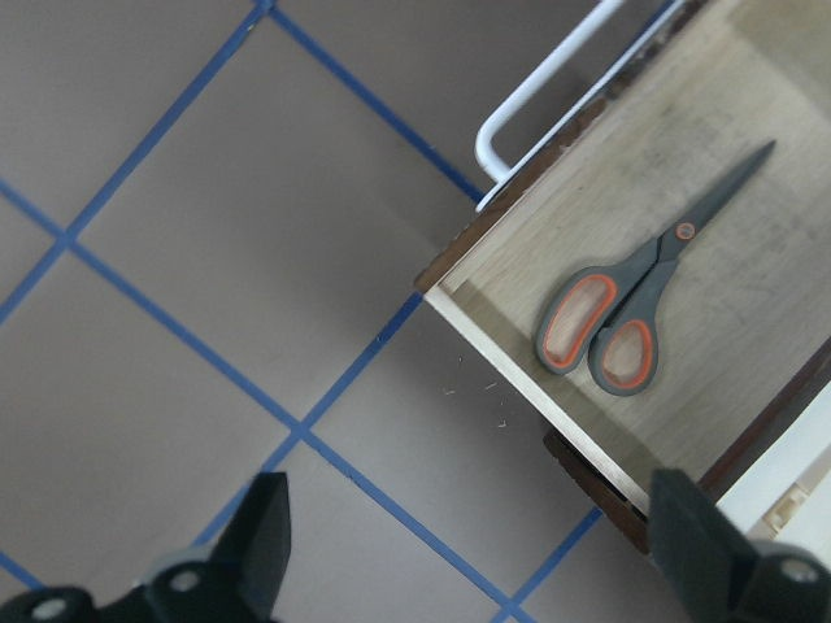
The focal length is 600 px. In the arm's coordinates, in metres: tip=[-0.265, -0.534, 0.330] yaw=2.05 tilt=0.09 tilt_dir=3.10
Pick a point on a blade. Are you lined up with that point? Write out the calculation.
Blade: at (705, 208)
Where the gripper would land: (415, 374)
Gap right in the picture ≈ 0.171 m
Gap up in the picture ≈ 0.115 m
Picture right, in the arm's axes = (cos(yaw), sin(yaw)) = (cos(2.05), sin(2.05)) = (-0.461, 0.887)
Picture up, in the arm's axes = (-sin(yaw), cos(yaw)) = (-0.887, -0.461)
Move = gap right × picture right + gap up × picture up = 0.171 × (-0.461, 0.887) + 0.115 × (-0.887, -0.461) = (-0.181, 0.099) m
Target = tip + move = (-0.265, -0.534) + (-0.181, 0.099) = (-0.446, -0.435) m
Length of the move = √((-0.181)² + 0.099²) = 0.206 m
Lined up (within 0.02 m)? 0.206 ≥ 0.02, so no
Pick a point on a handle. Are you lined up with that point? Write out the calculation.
Handle: at (595, 291)
Where the gripper would land: (415, 374)
Gap right in the picture ≈ 0.104 m
Gap up in the picture ≈ 0.065 m
Picture right, in the arm's axes = (cos(yaw), sin(yaw)) = (cos(2.05), sin(2.05)) = (-0.461, 0.887)
Picture up, in the arm's axes = (-sin(yaw), cos(yaw)) = (-0.887, -0.461)
Move = gap right × picture right + gap up × picture up = 0.104 × (-0.461, 0.887) + 0.065 × (-0.887, -0.461) = (-0.106, 0.062) m
Target = tip + move = (-0.265, -0.534) + (-0.106, 0.062) = (-0.371, -0.472) m
Length of the move = √((-0.106)² + 0.062²) = 0.123 m
Lined up (within 0.02 m)? 0.123 ≥ 0.02, so no
